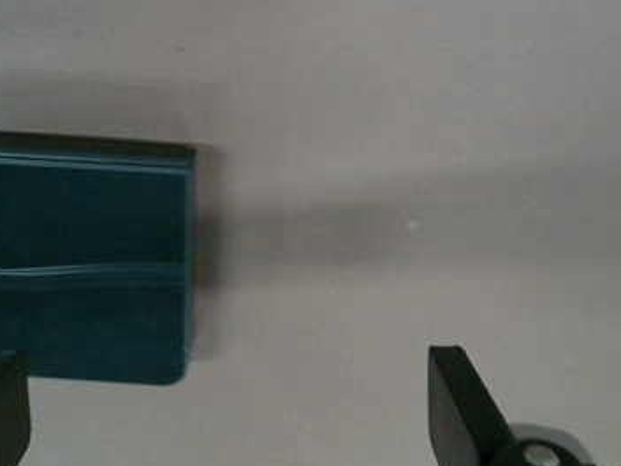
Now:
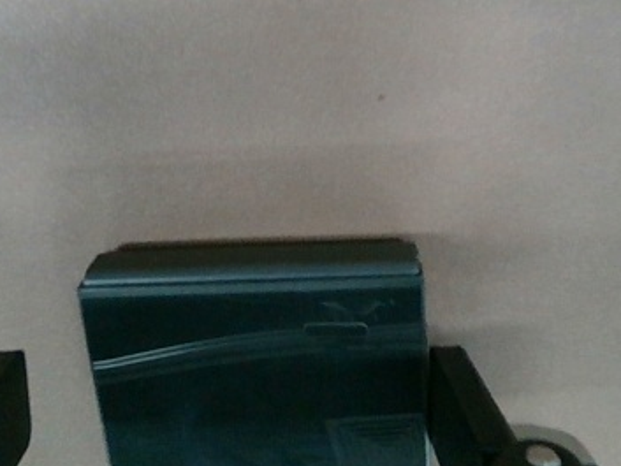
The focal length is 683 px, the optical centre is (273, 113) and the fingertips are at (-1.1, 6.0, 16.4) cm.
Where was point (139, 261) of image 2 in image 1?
[5, 142]
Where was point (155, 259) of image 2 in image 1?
[16, 142]
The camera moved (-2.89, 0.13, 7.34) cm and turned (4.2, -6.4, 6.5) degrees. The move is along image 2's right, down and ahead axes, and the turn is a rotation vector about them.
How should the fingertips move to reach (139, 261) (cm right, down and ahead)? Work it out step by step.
In image 1: (5, 142)
Lens distortion: small
Without the rotation = (5, 142) rotated by (-4.2, 6.4, -6.5) degrees = (96, 216)
Disparity in y = 216 - 261 = -45 px
Pixels from centre = 216 - 113 = 103 px
Depth = (focal length * move down - pixels from centre * move ahead) / disparity = (683 * 0.13 - 103 * 7.34) / (-45) = (88.79 - 756.02) / (-45) = -667.23 / (-45) = 14.8 cm
Right of the camera = (x - centre x) * depth / focal length = (139 - 273) * 14.8 / 683 = -2.9 cm
Down from the camera = (y - centre y) * depth / focal length = (261 - 113) * 14.8 / 683 = 3.2 cm
Offset = (right, down, depth) - fingertips = (-2.9, 3.2, 14.8) - (-1.1, 6.0, 16.4) = (-1.8, -2.8, -1.6) cm
Is that point where the fingertips would close? no
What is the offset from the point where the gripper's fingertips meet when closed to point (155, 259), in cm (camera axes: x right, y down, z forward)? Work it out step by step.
In image 1: (16, 142)
Lens distortion: small
Without the rotation = (16, 142) rotated by (-4.2, 6.4, -6.5) degrees = (106, 214)
Disparity in x = 106 - 155 = -49 px
Pixels from centre = 106 - 273 = -167 px
Depth = (focal length * move right - pixels from centre * move ahead) / disparity = (683 * (-2.89) - (-167) * 7.34) / (-49) = (-1973.87 - (-1225.78)) / (-49) = -748.09 / (-49) = 15.3 cm
Right of the camera = (x - centre x) * depth / focal length = (155 - 273) * 15.3 / 683 = -2.6 cm
Down from the camera = (y - centre y) * depth / focal length = (259 - 113) * 15.3 / 683 = 3.3 cm
Offset = (right, down, depth) - fingertips = (-2.6, 3.3, 15.3) - (-1.1, 6.0, 16.4) = (-1.5, -2.7, -1.1) cm
Is that point where the fingertips would close? no
